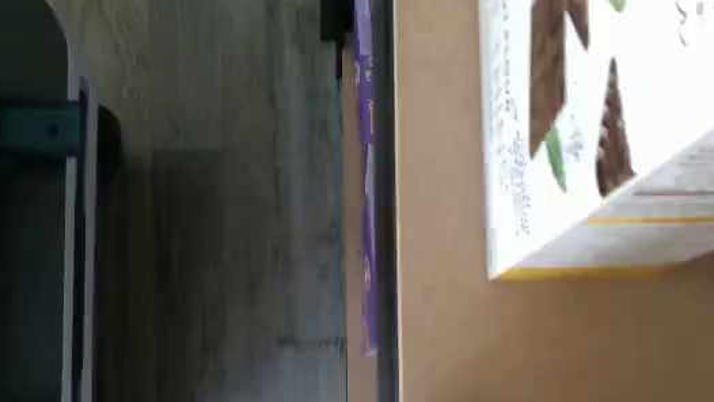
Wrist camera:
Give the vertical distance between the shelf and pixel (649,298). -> 0.0 inches
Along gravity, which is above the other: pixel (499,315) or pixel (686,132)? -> Pixel (686,132)
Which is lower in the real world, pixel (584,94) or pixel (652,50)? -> Pixel (584,94)
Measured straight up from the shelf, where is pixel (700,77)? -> 6.2 inches
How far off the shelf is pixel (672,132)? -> 5.7 inches
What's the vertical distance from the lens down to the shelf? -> 10.4 inches
